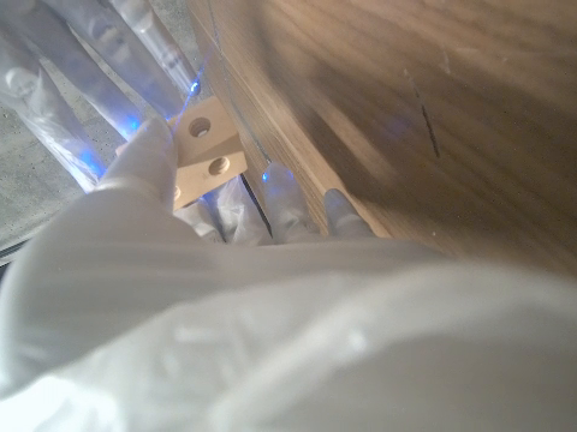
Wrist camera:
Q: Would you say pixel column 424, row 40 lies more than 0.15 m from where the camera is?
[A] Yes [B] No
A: [B]
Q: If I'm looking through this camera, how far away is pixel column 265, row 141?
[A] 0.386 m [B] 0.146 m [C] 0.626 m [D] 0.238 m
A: [A]
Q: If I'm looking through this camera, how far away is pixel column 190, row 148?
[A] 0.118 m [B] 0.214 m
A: [A]
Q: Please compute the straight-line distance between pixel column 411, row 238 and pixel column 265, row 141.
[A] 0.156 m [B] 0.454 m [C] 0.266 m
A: [C]
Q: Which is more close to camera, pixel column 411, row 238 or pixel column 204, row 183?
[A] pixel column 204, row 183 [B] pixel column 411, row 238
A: [A]
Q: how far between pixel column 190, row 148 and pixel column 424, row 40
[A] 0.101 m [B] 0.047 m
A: [A]
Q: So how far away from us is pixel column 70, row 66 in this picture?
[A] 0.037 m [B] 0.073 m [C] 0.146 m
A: [C]
